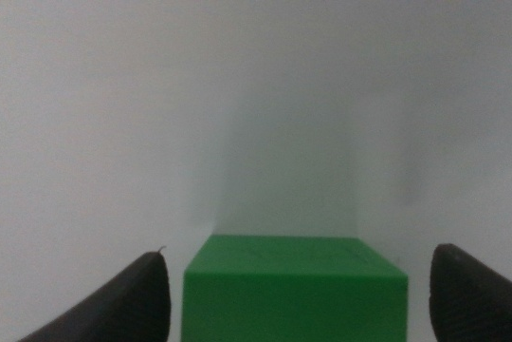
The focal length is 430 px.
What lateral offset separates the green cube at (277, 289) from the gripper's fingertips in m? Format: JSON Positive means right.
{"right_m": -0.007}
